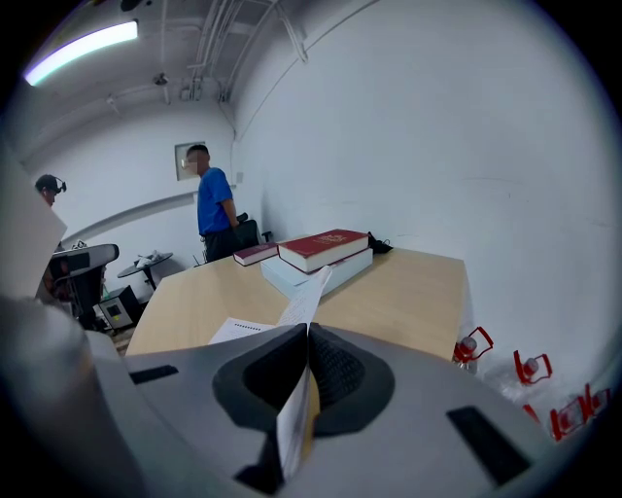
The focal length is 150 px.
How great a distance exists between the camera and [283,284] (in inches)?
14.49

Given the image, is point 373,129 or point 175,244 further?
point 175,244

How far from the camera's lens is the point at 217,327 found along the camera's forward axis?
28.1 cm

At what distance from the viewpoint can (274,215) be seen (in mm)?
1467

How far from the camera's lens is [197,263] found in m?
1.839

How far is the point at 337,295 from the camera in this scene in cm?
36.2

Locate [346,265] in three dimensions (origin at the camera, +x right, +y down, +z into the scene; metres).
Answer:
(0.100, 0.041, 0.408)

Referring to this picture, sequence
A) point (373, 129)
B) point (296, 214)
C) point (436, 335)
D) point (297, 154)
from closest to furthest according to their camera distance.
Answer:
point (436, 335)
point (373, 129)
point (297, 154)
point (296, 214)

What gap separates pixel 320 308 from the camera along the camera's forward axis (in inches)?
12.68

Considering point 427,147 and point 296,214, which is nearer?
point 427,147

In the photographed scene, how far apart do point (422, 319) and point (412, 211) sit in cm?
45.6

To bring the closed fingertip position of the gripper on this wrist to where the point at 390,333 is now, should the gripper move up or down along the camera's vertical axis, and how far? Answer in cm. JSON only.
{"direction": "down", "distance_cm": 9.6}

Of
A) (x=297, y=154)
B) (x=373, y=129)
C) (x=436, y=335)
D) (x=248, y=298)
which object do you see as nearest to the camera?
(x=436, y=335)

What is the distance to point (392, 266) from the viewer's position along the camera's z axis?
458 mm

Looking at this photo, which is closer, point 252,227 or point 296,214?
point 296,214

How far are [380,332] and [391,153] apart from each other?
2.140ft

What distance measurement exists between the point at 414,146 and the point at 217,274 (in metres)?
0.966

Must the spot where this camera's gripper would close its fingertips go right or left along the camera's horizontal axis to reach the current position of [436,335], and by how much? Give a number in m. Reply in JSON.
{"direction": "right", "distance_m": 0.232}

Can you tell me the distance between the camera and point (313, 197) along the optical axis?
95.4cm

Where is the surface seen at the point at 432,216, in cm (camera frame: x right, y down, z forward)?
(47.0, -13.2, 46.4)

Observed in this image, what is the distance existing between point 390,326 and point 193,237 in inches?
98.53

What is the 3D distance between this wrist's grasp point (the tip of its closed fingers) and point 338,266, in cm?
29.8

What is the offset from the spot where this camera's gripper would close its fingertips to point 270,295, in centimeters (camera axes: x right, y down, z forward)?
(-10.6, 7.2, 28.9)

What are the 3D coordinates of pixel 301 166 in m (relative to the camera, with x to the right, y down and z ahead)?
(-0.065, -0.586, 0.943)

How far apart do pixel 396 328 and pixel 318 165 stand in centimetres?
90.2

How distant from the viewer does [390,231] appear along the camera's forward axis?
0.626 m

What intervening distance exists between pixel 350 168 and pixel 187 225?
2.271 metres
